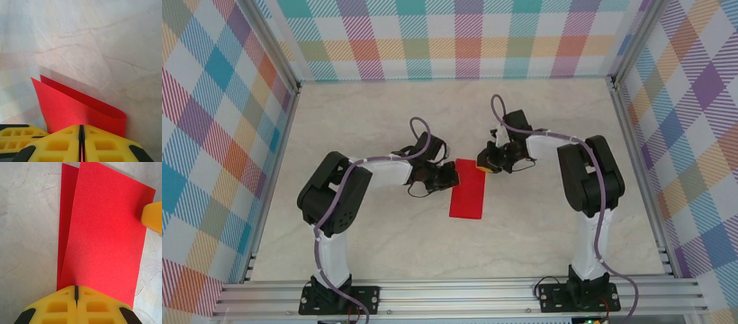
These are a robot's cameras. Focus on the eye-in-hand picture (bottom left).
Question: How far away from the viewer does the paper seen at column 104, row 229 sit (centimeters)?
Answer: It's about 9.9 centimeters away.

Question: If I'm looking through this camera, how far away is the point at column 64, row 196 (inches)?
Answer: The depth is 2.9 inches.

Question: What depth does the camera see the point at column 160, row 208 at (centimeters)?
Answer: 9.6 centimeters or so.

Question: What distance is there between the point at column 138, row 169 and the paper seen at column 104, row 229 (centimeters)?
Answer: Roughly 6.2 centimeters in a straight line.

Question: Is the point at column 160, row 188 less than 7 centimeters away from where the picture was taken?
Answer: No.

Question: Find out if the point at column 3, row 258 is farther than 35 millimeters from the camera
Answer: Yes.

